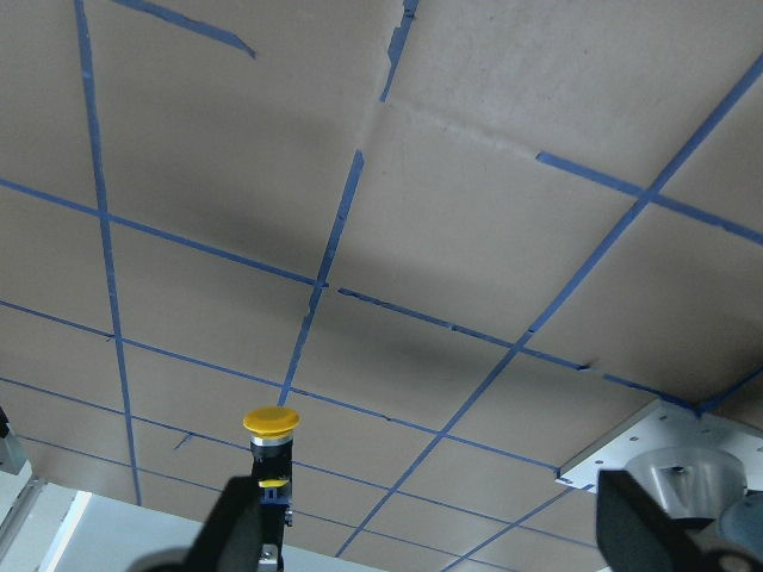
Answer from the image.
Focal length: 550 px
the button near x=272, y=421 horizontal offset from tool tip: left 11.0 cm
gripper advance needed to reach the button near x=272, y=421: 31.2 cm
